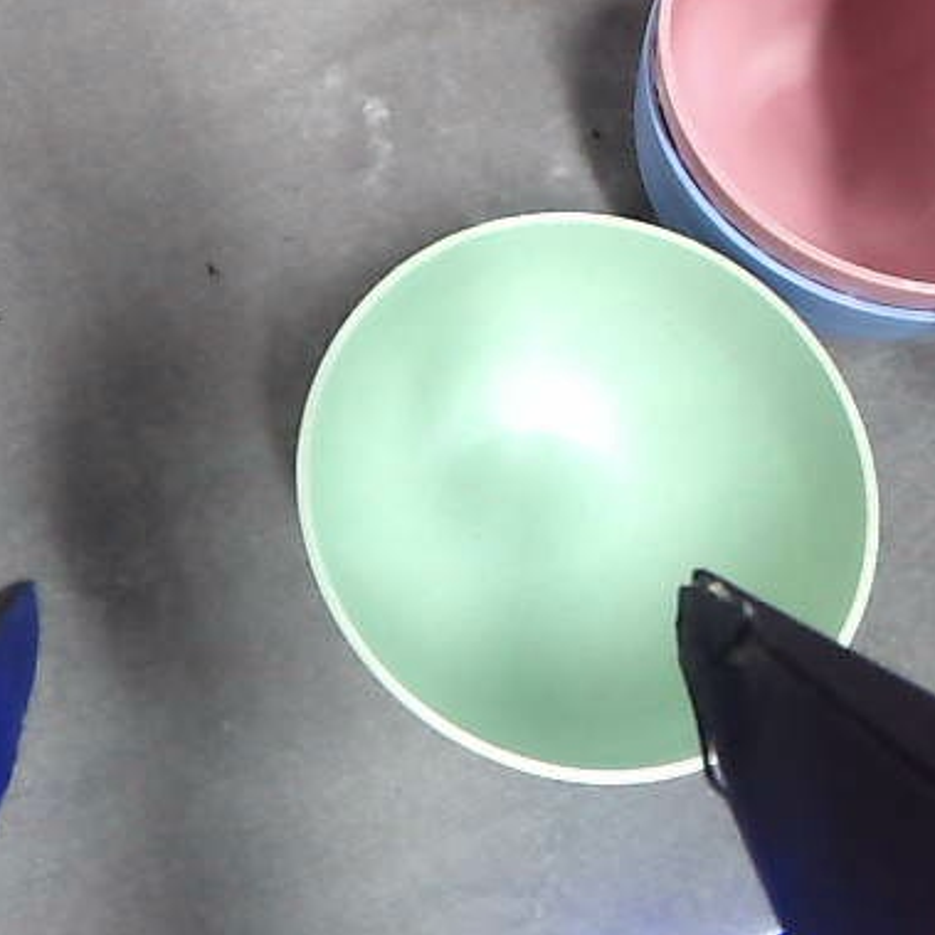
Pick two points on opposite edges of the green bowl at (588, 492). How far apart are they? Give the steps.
True span ≈ 15.0 cm
Edge pixels: (371, 669), (789, 311)
Span in pixels = sqrt((789 - 371)^2 + (669 - 311)^2) = 550 px
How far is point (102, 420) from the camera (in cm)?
37.3
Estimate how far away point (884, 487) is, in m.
0.371
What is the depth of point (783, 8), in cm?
39.2
